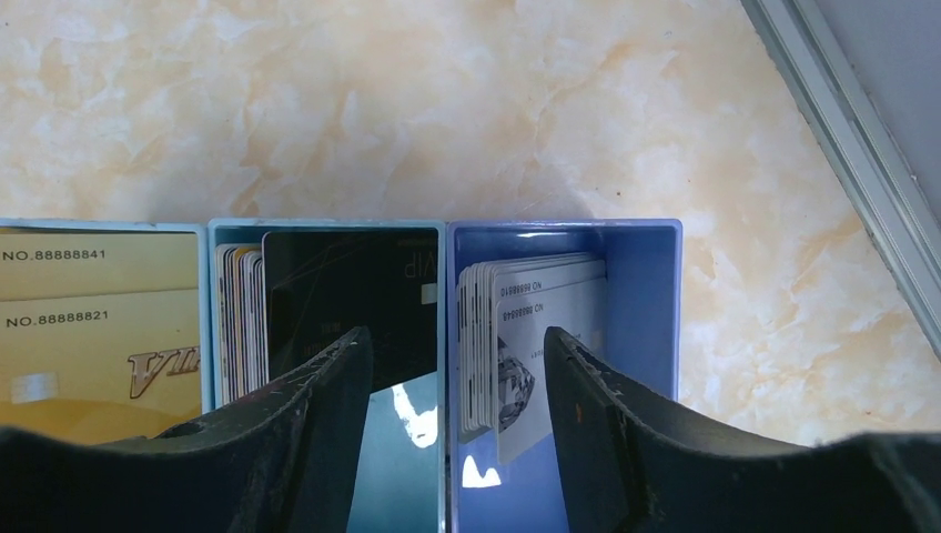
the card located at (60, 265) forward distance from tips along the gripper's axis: 20 mm.
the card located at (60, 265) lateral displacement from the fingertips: 130 mm left.
